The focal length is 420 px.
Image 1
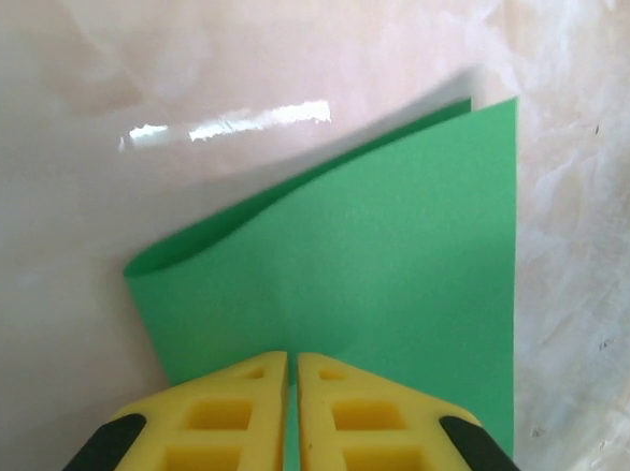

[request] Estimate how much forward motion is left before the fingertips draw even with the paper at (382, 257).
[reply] 2 centimetres
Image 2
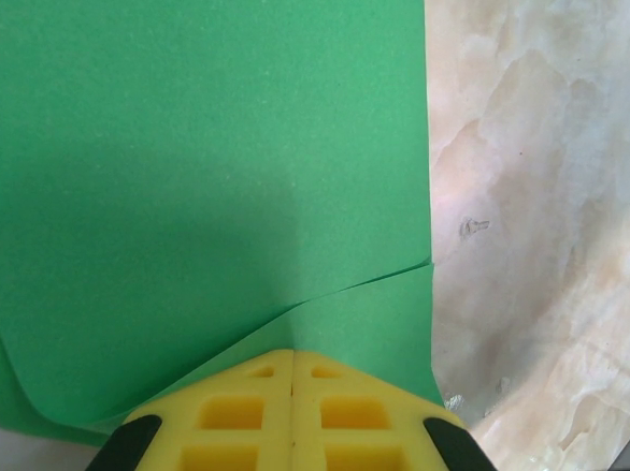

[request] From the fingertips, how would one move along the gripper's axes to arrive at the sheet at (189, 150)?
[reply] left 2 centimetres, up 5 centimetres and forward 0 centimetres
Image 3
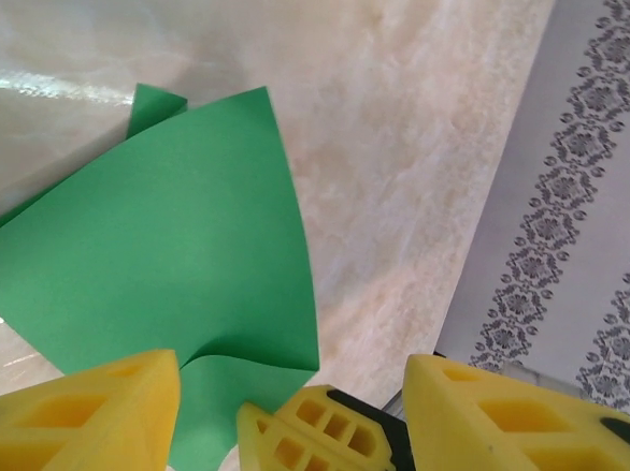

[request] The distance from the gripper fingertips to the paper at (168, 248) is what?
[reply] 7 centimetres
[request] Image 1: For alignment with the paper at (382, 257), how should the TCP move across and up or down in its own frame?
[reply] right 2 centimetres and up 2 centimetres
